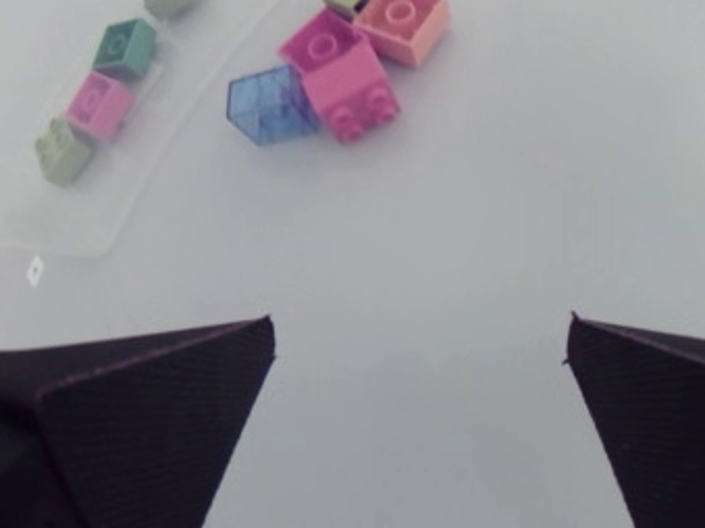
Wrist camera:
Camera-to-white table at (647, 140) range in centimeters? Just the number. 16.6
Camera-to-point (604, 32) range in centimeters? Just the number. 17.7
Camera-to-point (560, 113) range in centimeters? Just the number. 17.9
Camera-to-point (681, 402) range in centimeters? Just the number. 5.8
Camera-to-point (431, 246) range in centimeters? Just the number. 18.7
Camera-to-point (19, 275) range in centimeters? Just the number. 26.1
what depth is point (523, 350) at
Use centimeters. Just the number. 17.0
